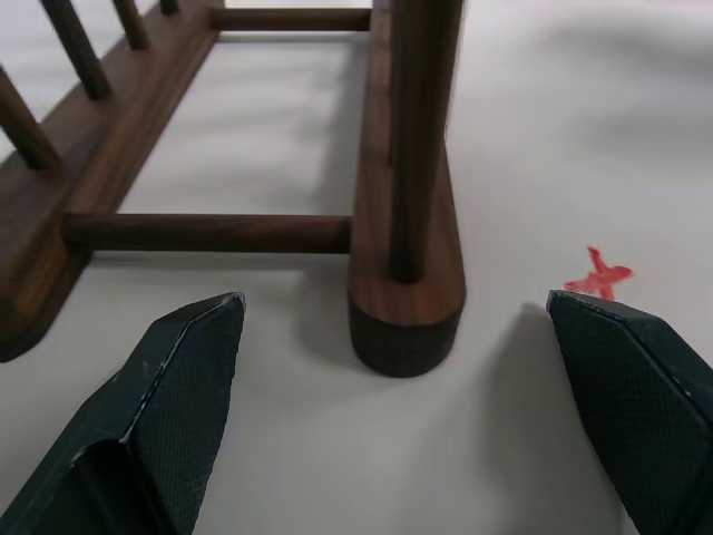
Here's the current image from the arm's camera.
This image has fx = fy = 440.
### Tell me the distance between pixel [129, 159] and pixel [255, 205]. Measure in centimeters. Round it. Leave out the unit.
5

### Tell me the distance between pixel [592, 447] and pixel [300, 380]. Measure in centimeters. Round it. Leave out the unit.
6

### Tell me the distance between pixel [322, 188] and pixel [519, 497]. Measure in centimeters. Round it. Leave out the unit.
9

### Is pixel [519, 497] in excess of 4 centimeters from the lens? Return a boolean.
True

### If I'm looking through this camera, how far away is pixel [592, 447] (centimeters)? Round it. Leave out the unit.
8

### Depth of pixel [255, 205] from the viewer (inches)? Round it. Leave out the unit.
5

